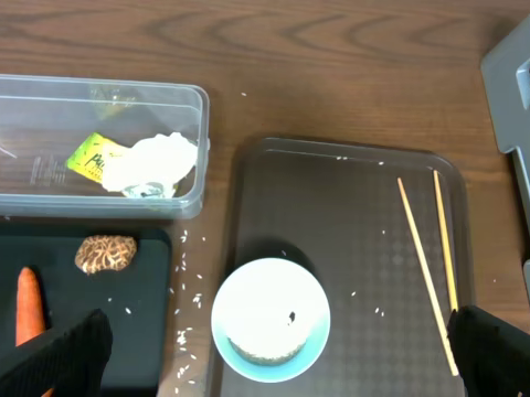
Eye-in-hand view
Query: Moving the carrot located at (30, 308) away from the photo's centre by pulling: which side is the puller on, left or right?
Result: left
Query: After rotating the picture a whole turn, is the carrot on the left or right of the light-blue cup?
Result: left
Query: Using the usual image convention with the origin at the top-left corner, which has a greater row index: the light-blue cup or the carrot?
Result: the light-blue cup
